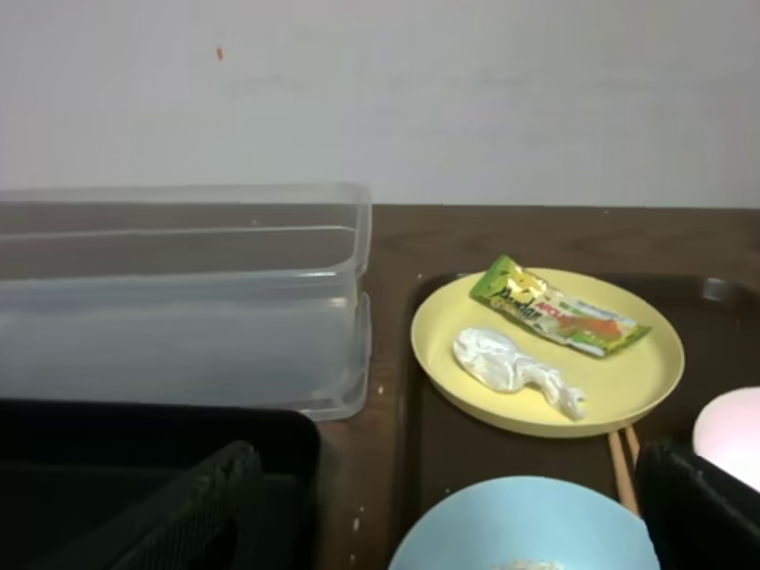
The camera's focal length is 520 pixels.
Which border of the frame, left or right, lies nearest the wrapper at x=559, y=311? Right
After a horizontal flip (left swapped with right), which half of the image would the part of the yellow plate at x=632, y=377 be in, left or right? Left
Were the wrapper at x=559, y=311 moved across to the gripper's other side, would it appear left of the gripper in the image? Yes
